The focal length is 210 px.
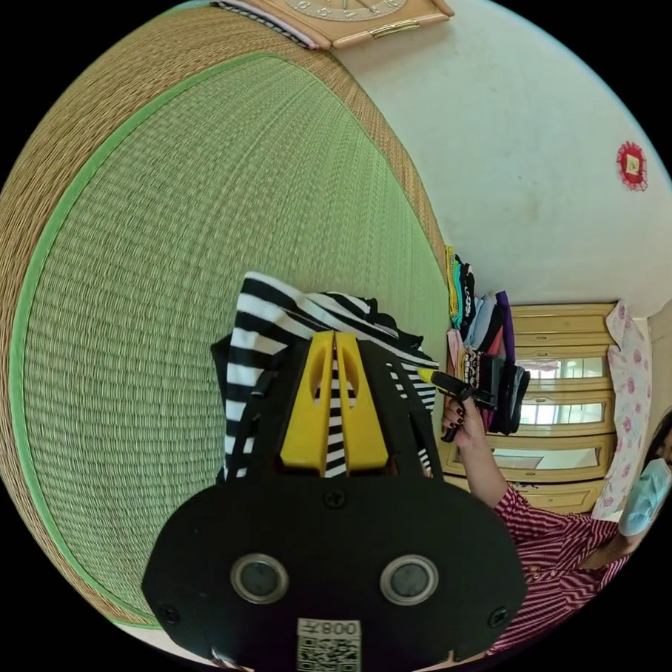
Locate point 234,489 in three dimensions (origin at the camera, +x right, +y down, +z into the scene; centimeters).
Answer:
(-2.9, 4.4, 4.5)

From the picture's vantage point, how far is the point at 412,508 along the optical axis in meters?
0.04

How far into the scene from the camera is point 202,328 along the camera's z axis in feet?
0.41

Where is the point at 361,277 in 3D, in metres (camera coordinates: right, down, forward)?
(0.037, -0.084, 0.292)

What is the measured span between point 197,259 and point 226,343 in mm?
63

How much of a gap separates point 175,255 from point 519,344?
2.22 metres

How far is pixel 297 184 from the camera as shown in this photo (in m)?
0.19

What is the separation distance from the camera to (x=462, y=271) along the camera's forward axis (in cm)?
106.0

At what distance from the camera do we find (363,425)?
2.84 inches

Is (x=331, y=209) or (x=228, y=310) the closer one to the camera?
(x=228, y=310)

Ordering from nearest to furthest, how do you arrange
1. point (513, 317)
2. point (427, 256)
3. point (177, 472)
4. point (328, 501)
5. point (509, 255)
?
point (328, 501)
point (177, 472)
point (427, 256)
point (509, 255)
point (513, 317)

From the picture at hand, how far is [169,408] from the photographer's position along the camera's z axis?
99 millimetres

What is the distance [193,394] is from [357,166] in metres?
0.41

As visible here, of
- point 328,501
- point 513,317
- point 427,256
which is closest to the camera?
point 328,501

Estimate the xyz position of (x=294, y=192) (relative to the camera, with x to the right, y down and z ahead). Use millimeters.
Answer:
(-45, -155, 191)

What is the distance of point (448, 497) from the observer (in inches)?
1.68

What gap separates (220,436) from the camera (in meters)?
0.12

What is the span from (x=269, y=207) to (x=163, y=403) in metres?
0.18

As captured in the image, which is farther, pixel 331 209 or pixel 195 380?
pixel 331 209

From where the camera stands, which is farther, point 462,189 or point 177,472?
point 462,189

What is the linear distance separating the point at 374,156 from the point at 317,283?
0.39 metres

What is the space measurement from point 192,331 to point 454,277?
1.24 metres

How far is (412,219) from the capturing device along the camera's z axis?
539mm
